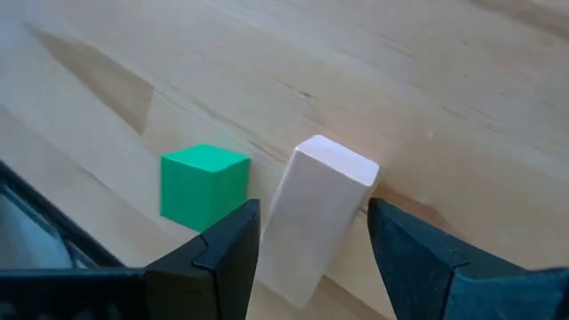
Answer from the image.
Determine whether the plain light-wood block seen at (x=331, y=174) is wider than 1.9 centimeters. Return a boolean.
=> true
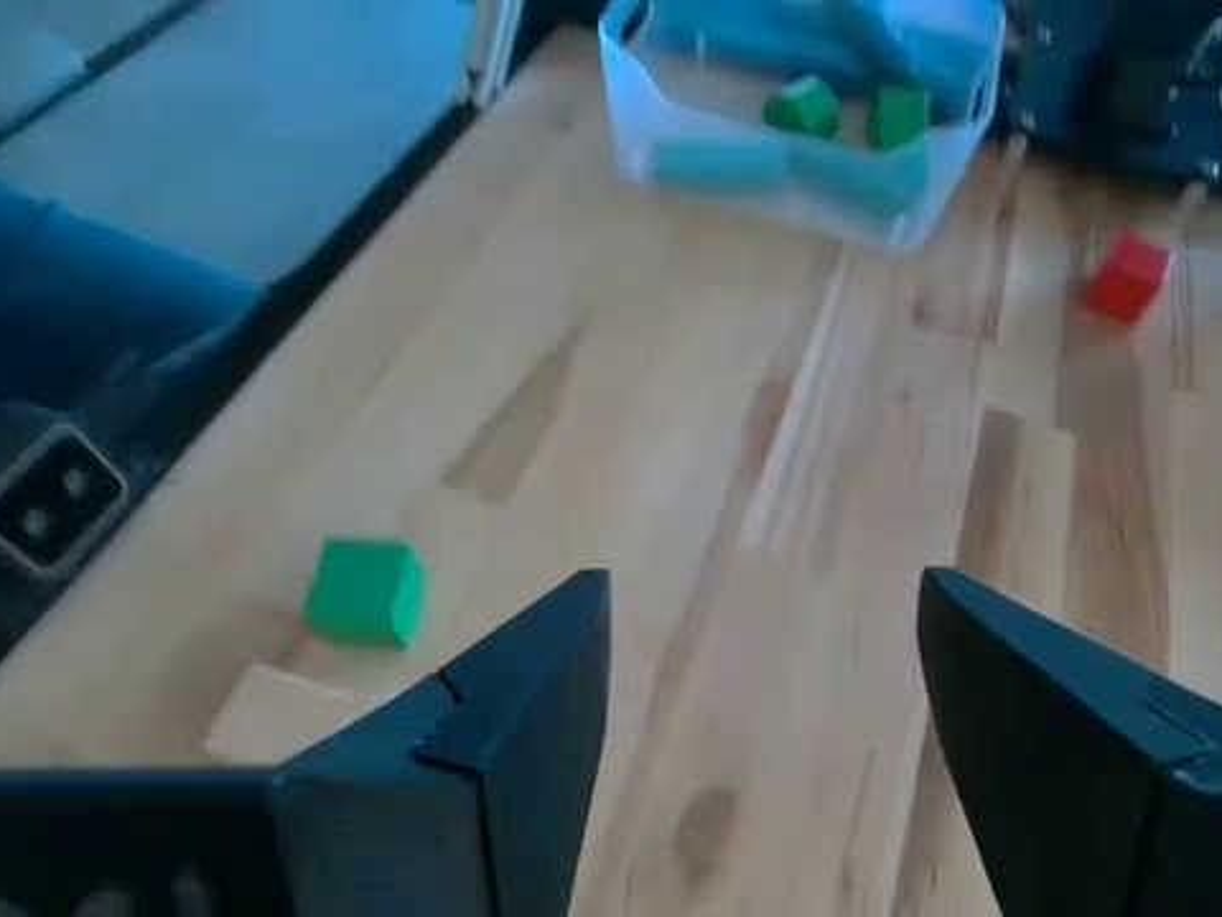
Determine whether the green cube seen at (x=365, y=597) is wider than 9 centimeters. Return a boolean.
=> false
